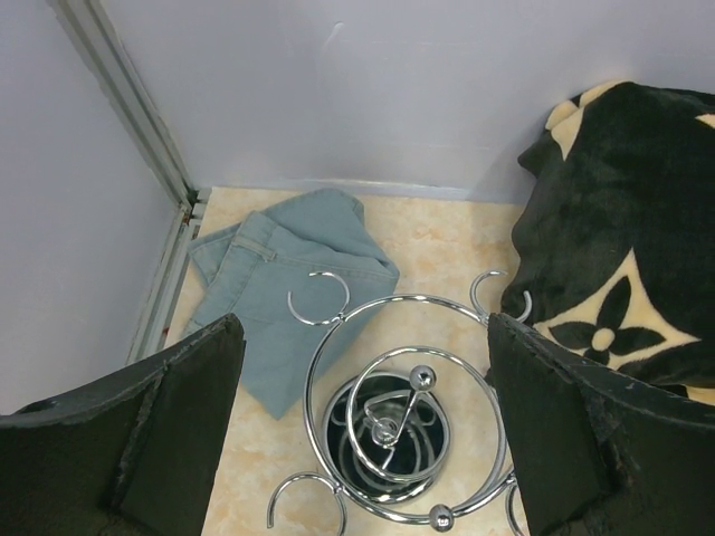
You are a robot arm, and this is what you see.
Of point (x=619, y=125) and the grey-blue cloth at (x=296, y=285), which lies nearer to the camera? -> point (x=619, y=125)
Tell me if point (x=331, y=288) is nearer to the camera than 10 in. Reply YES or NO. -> NO
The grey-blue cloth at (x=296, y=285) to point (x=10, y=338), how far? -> 11.3 in
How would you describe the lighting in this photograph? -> Bright and fairly even
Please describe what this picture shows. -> Two dark gripper fingers are positioned around a shiny metal stand with rings and curled hooks on a beige marbled surface, with a folded grey-blue cloth and a dark plush fabric item with cream floral motifs nearby, enclosed by pale walls.
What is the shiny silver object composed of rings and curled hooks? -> A metal wire rack or stand
